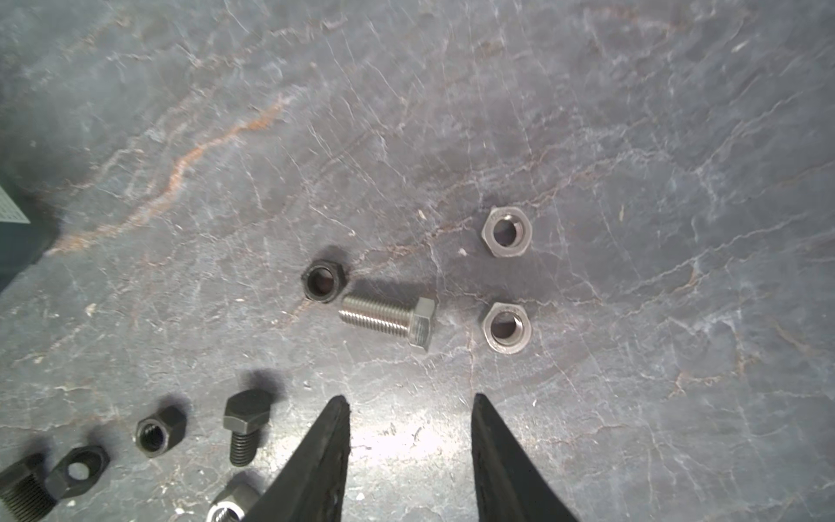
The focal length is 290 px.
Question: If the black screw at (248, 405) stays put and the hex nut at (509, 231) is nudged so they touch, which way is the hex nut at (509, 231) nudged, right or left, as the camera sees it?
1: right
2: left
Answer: 2

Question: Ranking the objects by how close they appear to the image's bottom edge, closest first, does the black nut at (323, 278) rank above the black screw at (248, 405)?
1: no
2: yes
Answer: 1

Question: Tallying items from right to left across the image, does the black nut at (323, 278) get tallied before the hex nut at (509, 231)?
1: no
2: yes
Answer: 1

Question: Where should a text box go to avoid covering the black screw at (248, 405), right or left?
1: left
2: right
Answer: 2

